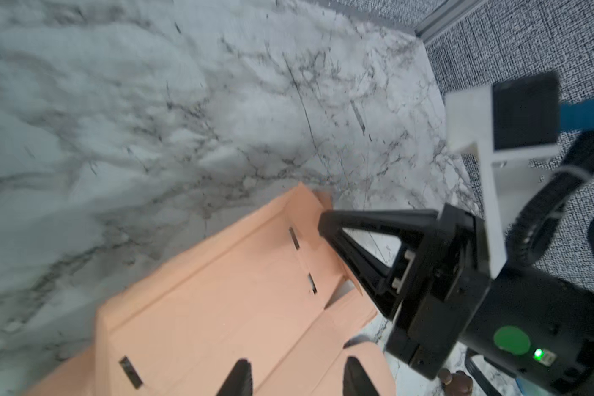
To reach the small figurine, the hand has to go right.
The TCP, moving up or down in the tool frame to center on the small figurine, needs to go 238mm down.
